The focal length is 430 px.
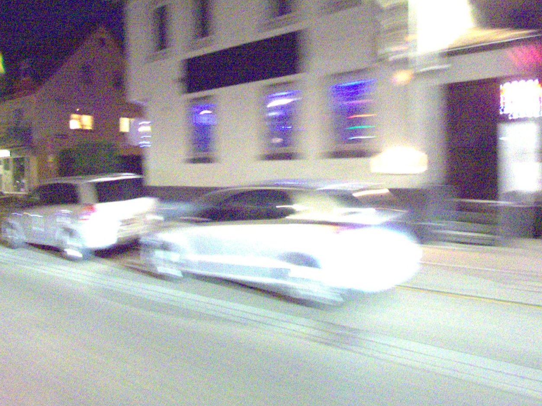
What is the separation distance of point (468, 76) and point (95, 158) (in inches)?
463

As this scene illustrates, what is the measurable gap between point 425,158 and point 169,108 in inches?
296

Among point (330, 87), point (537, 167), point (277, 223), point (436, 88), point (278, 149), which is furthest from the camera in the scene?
point (537, 167)

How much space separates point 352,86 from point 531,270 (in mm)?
4878

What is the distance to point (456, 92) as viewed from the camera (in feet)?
33.1

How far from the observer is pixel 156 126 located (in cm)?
1312

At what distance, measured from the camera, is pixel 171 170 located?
12793 millimetres

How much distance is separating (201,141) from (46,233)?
5.14m

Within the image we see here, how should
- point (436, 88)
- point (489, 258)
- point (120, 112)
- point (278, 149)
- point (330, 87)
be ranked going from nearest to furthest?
point (489, 258) < point (436, 88) < point (330, 87) < point (278, 149) < point (120, 112)

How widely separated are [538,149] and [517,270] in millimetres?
7389

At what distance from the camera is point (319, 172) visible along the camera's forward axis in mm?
9971

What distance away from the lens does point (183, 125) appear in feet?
40.8

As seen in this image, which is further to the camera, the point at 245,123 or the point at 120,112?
the point at 120,112

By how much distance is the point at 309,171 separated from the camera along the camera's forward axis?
33.2 ft

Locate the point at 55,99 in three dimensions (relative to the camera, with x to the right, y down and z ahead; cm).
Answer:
(-1349, -624, 2554)

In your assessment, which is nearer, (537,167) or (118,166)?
(537,167)

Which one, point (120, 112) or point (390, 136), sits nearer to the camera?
point (390, 136)

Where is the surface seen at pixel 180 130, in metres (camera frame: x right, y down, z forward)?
(-2.68, -2.09, 12.50)

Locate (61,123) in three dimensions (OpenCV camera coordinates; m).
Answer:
(-13.26, -4.85, 25.95)

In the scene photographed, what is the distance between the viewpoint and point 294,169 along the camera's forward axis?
1032 centimetres

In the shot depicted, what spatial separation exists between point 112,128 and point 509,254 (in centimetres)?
2679

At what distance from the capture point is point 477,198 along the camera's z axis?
9.21 meters

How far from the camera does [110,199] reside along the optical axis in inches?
302
